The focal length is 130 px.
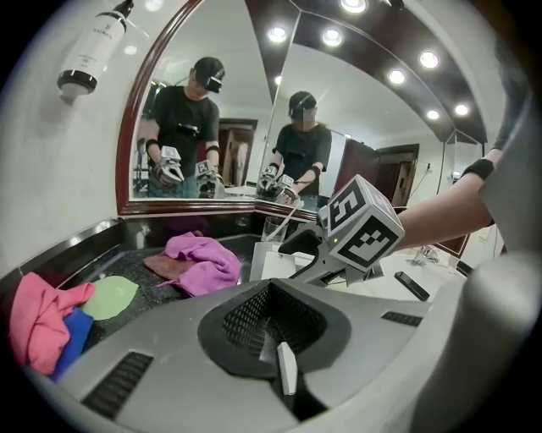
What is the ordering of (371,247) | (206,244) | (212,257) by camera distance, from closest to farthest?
(371,247) → (212,257) → (206,244)

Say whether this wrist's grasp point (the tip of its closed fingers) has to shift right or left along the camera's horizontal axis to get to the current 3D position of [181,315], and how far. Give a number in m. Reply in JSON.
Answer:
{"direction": "left", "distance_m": 0.049}

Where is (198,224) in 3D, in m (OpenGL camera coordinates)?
(-0.193, -0.030, -0.329)

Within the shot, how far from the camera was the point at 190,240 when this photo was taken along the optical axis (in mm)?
282

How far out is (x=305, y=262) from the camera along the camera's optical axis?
0.939ft

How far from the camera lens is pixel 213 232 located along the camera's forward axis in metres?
0.37

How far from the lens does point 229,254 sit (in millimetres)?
293

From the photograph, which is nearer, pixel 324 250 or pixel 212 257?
pixel 324 250

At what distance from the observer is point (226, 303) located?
6.2 centimetres

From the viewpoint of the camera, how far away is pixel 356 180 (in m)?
0.13

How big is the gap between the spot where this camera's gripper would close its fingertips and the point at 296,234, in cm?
14.8

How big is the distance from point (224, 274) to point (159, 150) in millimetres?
304

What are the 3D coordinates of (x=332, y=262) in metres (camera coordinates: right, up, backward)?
(0.081, -0.062, -0.145)

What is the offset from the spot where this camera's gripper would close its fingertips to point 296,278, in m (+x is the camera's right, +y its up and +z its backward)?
(0.034, -0.042, -0.064)

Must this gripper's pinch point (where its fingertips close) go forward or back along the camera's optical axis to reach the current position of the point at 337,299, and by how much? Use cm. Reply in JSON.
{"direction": "back", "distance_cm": 5.0}

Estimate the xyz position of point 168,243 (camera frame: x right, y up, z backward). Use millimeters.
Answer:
(-227, -67, -246)

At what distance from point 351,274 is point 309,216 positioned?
0.33 meters

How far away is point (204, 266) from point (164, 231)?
0.507ft

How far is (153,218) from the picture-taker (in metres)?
0.24

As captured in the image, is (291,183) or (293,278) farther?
(291,183)

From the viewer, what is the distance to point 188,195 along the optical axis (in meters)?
0.30

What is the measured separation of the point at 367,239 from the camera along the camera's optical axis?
4.19 inches

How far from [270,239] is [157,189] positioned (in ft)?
1.12

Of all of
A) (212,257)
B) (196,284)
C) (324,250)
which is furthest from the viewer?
(212,257)

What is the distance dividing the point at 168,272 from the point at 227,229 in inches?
8.62

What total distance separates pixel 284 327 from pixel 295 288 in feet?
0.11

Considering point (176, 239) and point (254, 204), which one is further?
point (254, 204)
